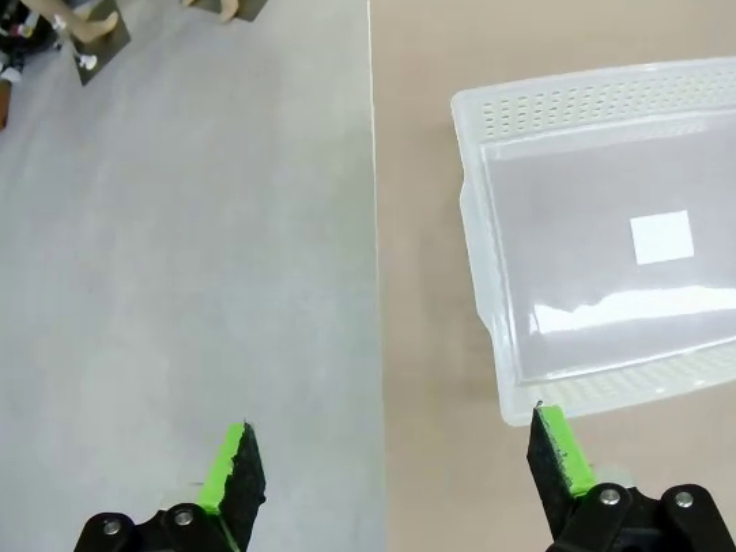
How far does the camera sit from the surface at (339, 196) in metres? Format: JSON Answer: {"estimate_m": 1.32}
How far does the camera sit from the surface at (679, 57) in metres? Format: JSON Answer: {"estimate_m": 0.33}
How far does the camera sit from the surface at (135, 453) in metres? Format: JSON Answer: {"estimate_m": 1.44}
How far does the camera sit from the surface at (124, 430) in metres? Format: JSON Answer: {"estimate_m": 1.46}
How far does the camera sit from the surface at (310, 212) in metres? Format: JSON Answer: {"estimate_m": 1.34}
How far does the camera sit from the surface at (699, 38) in metres? Format: JSON Answer: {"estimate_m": 0.32}
What's the distance from my viewpoint to the surface at (121, 127) in metres? Format: JSON Answer: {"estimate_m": 1.54}
